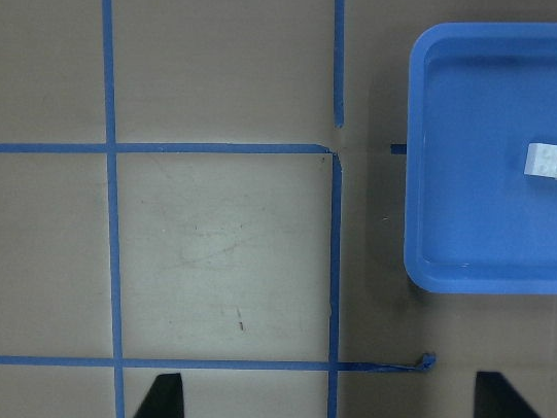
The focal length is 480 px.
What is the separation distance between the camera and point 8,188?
529 mm

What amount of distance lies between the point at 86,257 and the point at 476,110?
44.6 centimetres

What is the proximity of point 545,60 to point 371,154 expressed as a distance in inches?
7.88

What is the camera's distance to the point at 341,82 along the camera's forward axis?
49.5 centimetres

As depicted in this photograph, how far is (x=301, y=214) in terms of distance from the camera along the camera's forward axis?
51.3 cm

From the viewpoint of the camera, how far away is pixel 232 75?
0.501 meters

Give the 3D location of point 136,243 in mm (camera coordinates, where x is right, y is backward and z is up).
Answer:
(-155, -527, -38)

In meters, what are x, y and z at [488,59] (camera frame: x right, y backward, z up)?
(0.215, -0.481, 0.154)

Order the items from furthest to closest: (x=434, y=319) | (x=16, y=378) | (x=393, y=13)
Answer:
1. (x=16, y=378)
2. (x=434, y=319)
3. (x=393, y=13)

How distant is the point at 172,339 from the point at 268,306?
0.114 meters

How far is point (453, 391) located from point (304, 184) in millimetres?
284

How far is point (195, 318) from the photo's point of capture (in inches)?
20.99

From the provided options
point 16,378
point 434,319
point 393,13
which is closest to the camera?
point 393,13

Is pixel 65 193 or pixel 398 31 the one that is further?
pixel 65 193

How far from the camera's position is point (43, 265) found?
1.759 ft

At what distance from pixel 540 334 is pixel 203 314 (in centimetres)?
36.9

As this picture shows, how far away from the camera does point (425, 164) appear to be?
498mm

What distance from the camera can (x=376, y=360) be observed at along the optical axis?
526 millimetres

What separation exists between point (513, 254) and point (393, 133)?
0.183 m

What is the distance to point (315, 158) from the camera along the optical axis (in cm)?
50.5

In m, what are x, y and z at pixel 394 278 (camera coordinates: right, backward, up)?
(0.126, -0.515, -0.075)

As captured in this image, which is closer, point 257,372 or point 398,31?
point 398,31

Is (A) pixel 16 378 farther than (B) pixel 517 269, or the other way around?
(A) pixel 16 378
